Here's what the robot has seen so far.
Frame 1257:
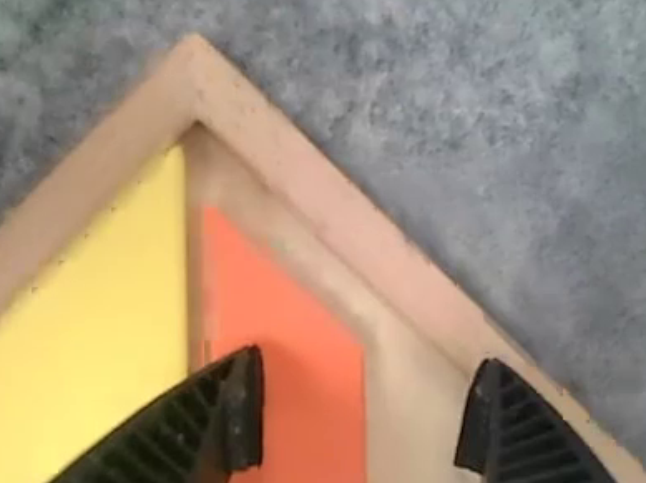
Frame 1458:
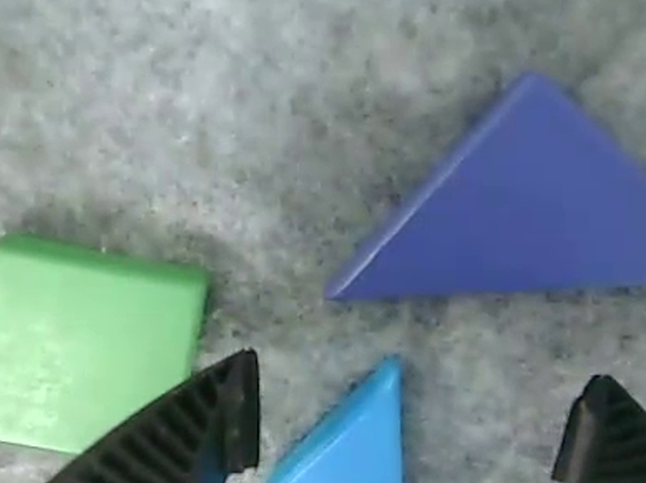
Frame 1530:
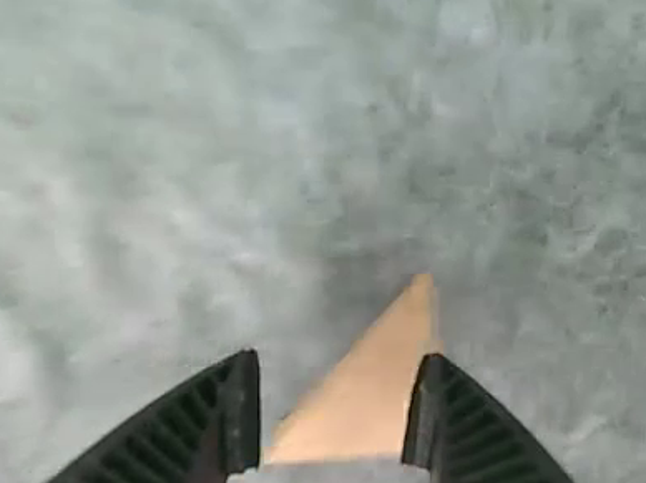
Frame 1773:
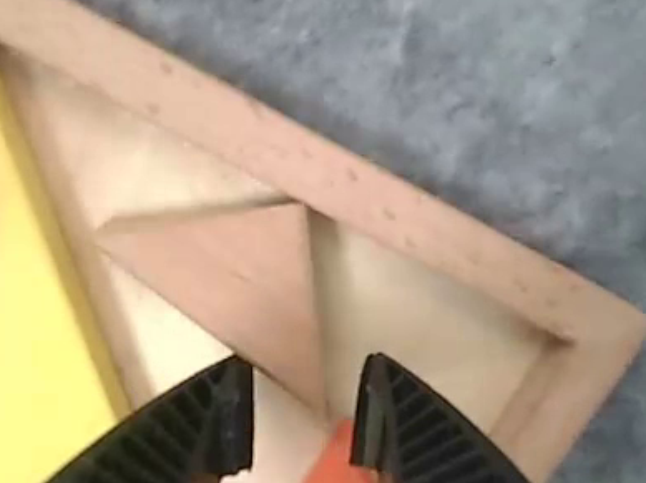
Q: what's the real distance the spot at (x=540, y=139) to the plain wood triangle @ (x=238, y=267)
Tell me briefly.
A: Somewhere around 0.053 m.
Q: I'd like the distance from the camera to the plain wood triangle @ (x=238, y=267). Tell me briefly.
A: I'd say 0.115 m.
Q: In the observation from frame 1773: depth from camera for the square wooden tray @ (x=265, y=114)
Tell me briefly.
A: I'd estimate 0.114 m.
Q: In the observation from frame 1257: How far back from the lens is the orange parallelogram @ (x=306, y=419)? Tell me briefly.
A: Approximately 0.134 m.
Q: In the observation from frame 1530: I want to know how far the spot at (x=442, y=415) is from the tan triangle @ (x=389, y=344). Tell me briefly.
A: My estimate is 0.034 m.
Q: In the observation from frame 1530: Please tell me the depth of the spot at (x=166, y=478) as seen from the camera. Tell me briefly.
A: Its depth is about 0.096 m.
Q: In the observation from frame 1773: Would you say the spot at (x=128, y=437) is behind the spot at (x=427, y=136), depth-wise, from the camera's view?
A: No.
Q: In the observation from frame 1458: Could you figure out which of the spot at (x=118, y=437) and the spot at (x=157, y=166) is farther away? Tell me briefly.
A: Looks like the spot at (x=157, y=166).
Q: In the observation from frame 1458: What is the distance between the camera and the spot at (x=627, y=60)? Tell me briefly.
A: Maybe 0.121 m.
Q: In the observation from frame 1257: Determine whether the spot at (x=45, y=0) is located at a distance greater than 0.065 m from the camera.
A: Yes.
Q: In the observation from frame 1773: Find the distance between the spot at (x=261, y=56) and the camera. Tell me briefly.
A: 0.119 m from the camera.
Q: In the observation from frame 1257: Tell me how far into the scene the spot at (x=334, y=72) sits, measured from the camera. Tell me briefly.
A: Close to 0.127 m.
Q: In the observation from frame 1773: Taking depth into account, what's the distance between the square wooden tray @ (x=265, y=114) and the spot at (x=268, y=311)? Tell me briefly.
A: Approximately 0.030 m.
